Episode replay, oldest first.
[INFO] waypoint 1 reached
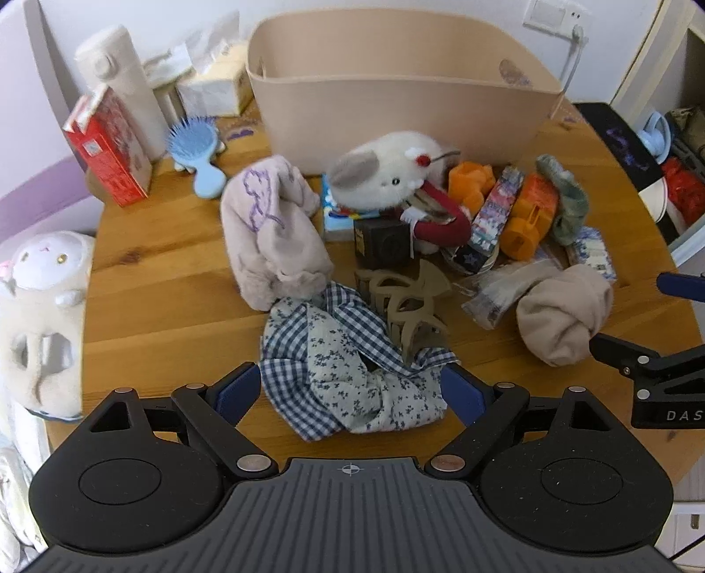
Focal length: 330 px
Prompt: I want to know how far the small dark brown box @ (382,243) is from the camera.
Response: 243mm.

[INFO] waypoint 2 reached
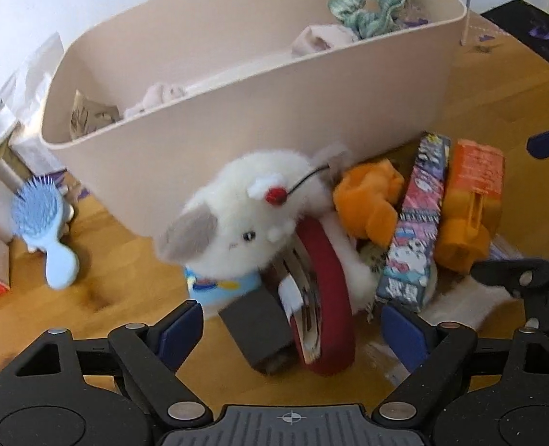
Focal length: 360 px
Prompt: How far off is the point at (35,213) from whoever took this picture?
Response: 288mm.

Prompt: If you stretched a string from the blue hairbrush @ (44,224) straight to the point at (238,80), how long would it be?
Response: 232mm.

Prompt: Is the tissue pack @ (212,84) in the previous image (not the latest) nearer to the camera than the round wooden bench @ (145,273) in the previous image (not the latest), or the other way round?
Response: The round wooden bench.

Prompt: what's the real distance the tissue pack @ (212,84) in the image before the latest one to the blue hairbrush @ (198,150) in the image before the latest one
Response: 102mm.

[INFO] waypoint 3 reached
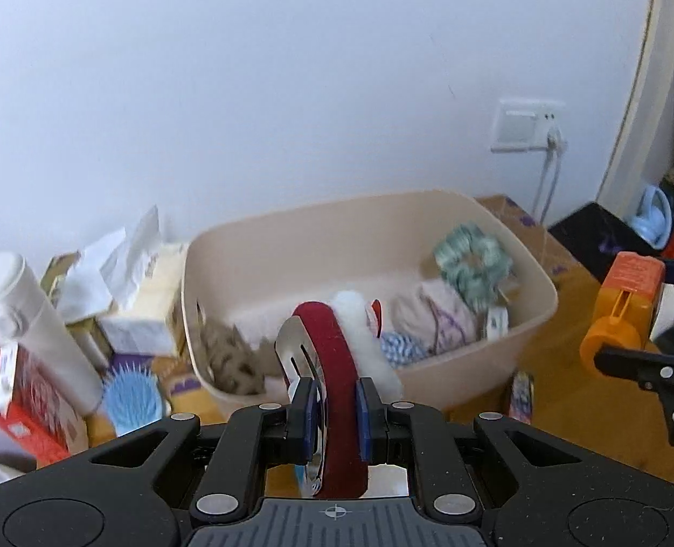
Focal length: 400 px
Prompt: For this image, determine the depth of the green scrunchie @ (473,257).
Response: 372mm.

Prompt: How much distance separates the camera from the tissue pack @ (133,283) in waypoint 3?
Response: 378mm.

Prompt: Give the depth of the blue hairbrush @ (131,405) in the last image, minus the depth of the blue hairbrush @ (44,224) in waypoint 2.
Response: 49mm.

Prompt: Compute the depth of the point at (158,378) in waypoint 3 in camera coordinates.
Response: 384mm.

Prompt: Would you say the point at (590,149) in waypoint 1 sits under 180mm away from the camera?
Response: Nope.

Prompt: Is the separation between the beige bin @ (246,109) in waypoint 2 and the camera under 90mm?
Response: Nope.

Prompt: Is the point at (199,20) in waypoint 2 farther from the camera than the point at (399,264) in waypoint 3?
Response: Nope.

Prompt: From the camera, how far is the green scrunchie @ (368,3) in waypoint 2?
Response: 257mm.

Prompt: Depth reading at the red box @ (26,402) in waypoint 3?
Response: 230mm.

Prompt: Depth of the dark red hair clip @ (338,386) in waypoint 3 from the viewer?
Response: 125mm.

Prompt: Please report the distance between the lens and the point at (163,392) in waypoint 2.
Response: 68mm.

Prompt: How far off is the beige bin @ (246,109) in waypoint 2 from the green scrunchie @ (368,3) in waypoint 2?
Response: 166mm.

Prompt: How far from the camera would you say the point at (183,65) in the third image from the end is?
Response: 293mm.

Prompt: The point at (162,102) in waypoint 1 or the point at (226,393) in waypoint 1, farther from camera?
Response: The point at (162,102) in waypoint 1.

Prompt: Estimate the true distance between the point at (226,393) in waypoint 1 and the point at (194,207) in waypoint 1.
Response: 267mm.

